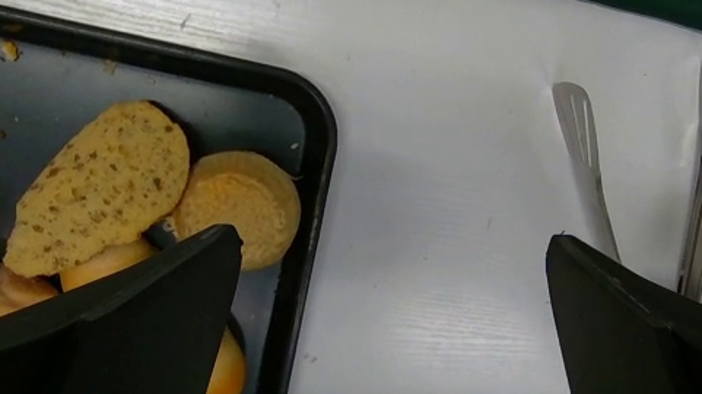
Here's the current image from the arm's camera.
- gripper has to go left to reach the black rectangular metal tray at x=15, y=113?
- Yes
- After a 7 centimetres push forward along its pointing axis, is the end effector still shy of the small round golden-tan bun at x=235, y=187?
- Yes
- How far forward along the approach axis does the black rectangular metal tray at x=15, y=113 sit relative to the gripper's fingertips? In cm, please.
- Approximately 12 centimetres
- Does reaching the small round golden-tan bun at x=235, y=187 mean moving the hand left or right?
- Left
